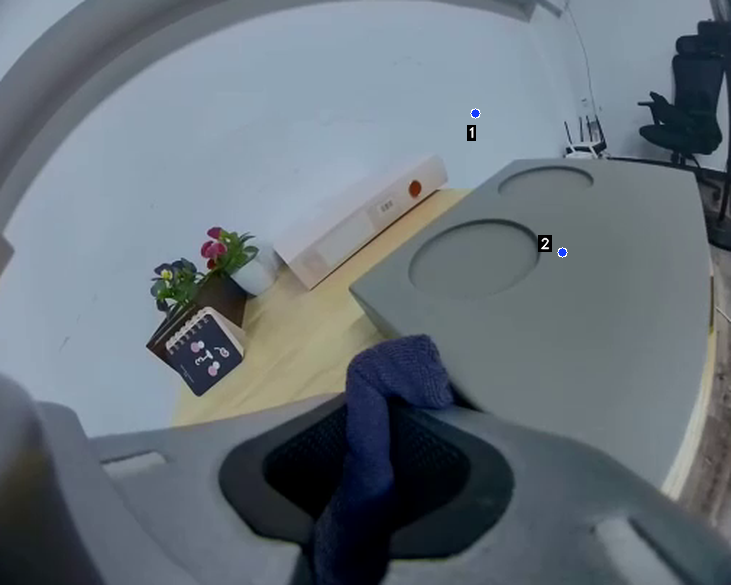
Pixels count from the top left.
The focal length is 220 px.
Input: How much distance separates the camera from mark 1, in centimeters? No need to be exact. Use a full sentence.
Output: Mark 1 lies at roughly 62 cm from the camera.
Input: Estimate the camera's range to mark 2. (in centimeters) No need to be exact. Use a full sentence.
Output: Mark 2 lies at roughly 9 cm from the camera.
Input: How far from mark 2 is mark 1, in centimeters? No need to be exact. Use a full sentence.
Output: Taking depth into account, mark 1 and mark 2 are 90 cm apart.
